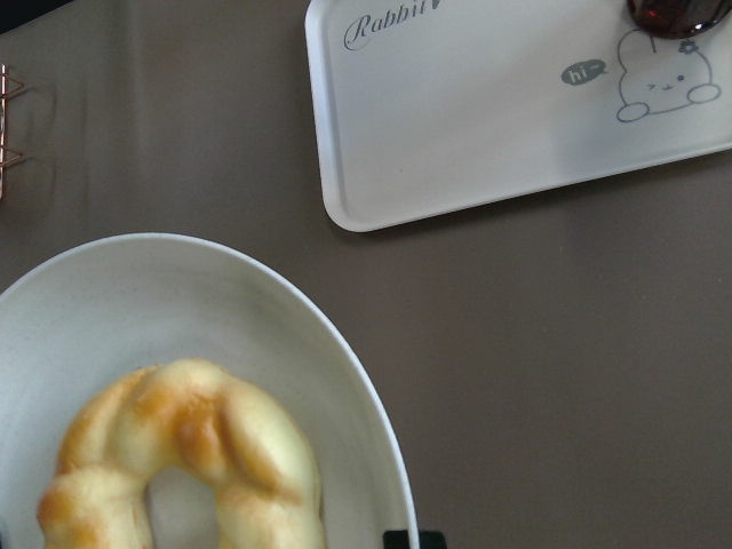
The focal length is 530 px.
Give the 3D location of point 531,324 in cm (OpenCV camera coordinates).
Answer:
(11.1, 3.5, 36.0)

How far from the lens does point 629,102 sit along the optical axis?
0.351 metres

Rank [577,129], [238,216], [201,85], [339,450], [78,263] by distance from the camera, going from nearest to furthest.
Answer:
[339,450] < [78,263] < [577,129] < [238,216] < [201,85]

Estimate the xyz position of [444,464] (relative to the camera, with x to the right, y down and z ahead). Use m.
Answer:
(0.054, 0.135, 0.371)

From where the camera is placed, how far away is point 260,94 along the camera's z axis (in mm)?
477

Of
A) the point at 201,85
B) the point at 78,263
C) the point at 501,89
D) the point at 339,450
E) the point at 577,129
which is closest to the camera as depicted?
the point at 339,450

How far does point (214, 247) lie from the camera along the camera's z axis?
183 mm

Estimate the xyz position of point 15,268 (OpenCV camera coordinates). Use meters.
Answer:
(-0.391, -0.005, 0.586)

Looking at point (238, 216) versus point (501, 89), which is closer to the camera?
point (501, 89)

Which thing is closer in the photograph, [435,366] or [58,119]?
[435,366]

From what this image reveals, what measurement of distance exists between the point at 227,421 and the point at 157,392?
0.090 ft

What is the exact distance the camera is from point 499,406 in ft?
1.186

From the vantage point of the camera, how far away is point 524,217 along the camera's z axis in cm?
37.0

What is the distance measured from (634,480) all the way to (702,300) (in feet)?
0.389

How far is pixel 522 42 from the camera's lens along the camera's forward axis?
1.262 ft

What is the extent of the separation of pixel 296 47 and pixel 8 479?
1.285ft

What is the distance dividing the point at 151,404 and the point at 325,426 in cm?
5.8

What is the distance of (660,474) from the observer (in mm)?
319

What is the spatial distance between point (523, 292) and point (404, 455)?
5.72 inches

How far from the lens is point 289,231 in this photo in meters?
0.447

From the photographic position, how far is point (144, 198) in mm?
519

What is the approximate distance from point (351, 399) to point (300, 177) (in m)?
0.315

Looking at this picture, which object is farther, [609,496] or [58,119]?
[58,119]
